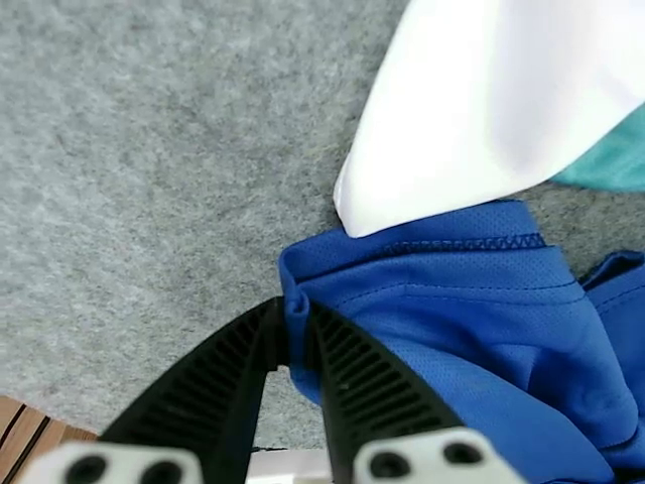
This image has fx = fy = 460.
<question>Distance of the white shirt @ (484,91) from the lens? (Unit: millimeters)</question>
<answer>Approx. 104 mm.</answer>
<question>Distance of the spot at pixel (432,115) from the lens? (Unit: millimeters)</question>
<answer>Approx. 107 mm.</answer>
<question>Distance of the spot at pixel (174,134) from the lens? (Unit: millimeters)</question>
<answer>Approx. 129 mm.</answer>
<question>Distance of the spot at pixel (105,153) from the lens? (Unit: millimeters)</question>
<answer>Approx. 132 mm.</answer>
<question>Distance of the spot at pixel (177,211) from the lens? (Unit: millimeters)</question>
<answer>Approx. 145 mm.</answer>
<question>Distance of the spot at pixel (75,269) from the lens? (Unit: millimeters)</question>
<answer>Approx. 159 mm.</answer>
